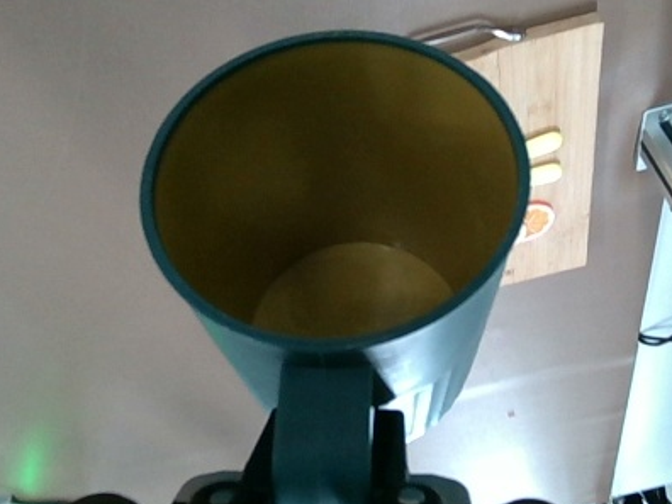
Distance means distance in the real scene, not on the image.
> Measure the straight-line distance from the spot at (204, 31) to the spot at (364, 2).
around 118 millimeters
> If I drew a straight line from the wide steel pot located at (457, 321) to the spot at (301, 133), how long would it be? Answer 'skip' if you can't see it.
skip
